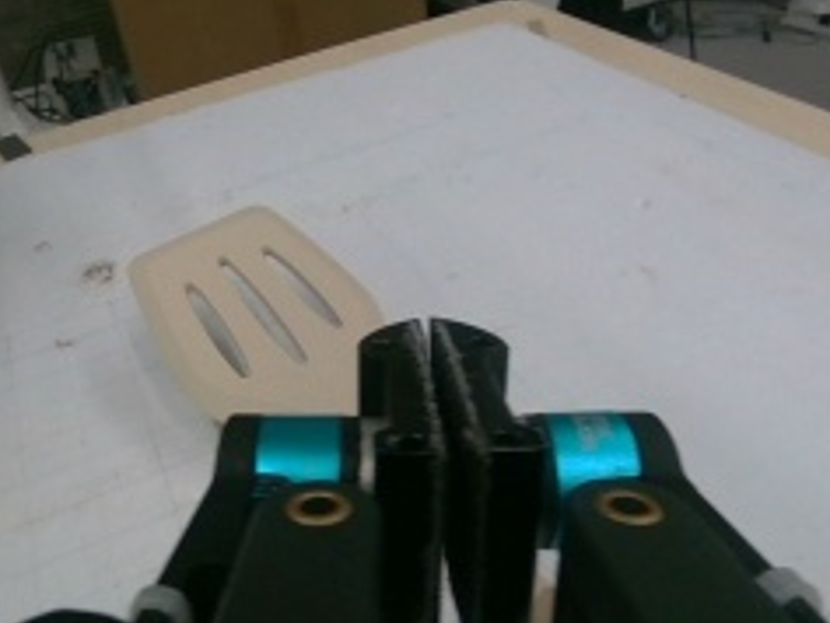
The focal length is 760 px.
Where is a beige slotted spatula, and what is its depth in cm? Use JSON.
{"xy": [246, 355], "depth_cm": 26.7}
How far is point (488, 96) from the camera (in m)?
0.474
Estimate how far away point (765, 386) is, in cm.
25.4
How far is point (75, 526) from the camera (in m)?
0.252
